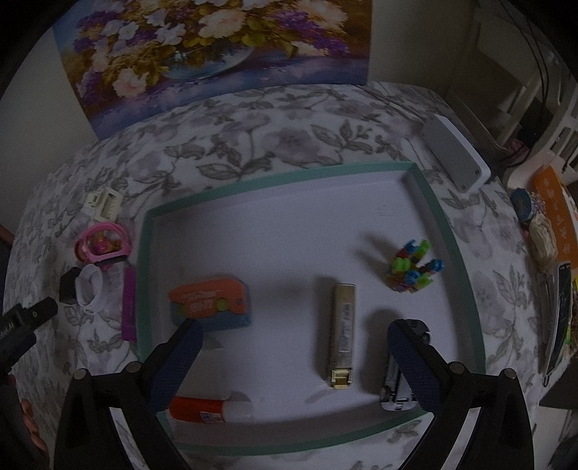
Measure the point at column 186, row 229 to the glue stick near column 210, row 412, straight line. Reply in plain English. It's about 17.9 cm.
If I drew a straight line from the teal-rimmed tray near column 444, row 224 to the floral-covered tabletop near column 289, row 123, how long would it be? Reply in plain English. About 23.2 cm.
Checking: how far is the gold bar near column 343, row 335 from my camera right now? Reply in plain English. Depth: 15.4 cm.
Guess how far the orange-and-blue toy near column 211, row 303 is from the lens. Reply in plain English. Roughly 16.6 cm from the viewpoint.
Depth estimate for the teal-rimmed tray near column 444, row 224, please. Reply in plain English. Around 18.0 cm.
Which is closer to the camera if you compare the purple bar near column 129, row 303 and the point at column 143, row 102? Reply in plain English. It's the purple bar near column 129, row 303.
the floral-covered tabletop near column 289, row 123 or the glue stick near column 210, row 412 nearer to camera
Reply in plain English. The glue stick is closer to the camera.
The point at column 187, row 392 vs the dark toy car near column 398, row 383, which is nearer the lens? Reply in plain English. The dark toy car near column 398, row 383 sits closer.
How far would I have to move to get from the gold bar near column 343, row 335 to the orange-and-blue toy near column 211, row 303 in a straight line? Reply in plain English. The distance is about 10.5 cm.
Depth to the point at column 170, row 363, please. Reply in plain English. That's 7.1 cm.
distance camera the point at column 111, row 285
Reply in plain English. The point at column 111, row 285 sits about 20.0 cm away.
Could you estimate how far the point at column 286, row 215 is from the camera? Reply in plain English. That's 21.5 cm.
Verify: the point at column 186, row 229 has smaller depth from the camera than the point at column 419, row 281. no
